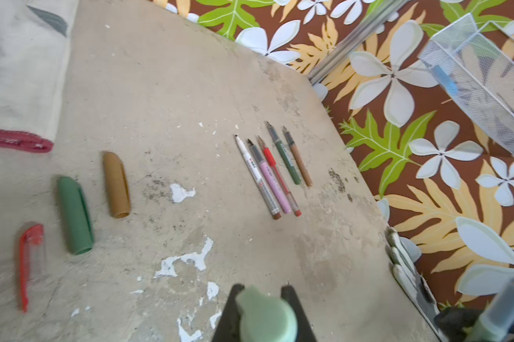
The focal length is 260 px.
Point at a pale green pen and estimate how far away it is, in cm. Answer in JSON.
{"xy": [272, 131], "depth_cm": 48.0}
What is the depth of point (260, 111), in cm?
49.7
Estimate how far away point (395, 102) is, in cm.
71.9
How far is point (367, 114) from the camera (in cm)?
77.0
